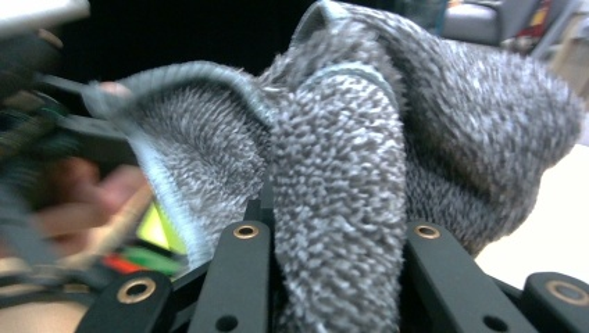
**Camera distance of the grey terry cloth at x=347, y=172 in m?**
0.066

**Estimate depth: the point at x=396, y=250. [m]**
0.065

